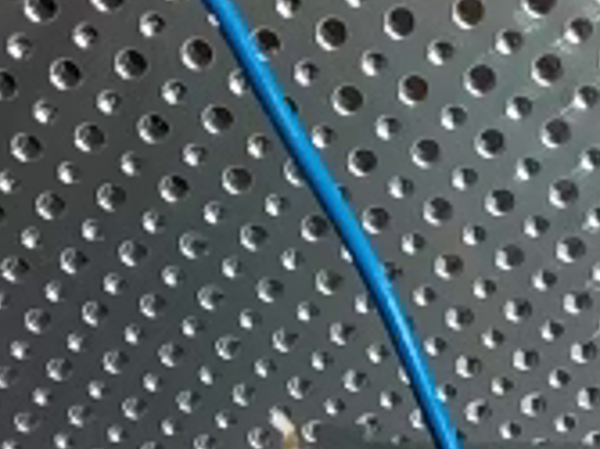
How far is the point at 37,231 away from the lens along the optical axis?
0.37 m

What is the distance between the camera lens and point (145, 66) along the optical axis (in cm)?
34.2

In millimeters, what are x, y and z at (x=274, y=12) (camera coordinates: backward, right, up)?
(-321, -6, 60)

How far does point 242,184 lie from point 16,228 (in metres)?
0.07

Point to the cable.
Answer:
(317, 167)

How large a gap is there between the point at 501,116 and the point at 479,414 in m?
0.11

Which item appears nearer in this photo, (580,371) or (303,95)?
(303,95)

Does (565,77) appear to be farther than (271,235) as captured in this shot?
No

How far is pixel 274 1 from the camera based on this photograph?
1.050ft

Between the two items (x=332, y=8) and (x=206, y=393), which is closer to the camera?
(x=332, y=8)

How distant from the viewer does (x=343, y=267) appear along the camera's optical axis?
35.6 cm

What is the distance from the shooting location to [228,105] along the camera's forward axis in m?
0.34

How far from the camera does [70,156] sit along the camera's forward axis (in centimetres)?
35.2

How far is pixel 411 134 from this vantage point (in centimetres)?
33.2

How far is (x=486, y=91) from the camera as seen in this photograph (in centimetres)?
32.3

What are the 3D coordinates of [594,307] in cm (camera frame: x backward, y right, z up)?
(-34.9, 9.7, -2.7)

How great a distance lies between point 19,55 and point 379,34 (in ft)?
0.35
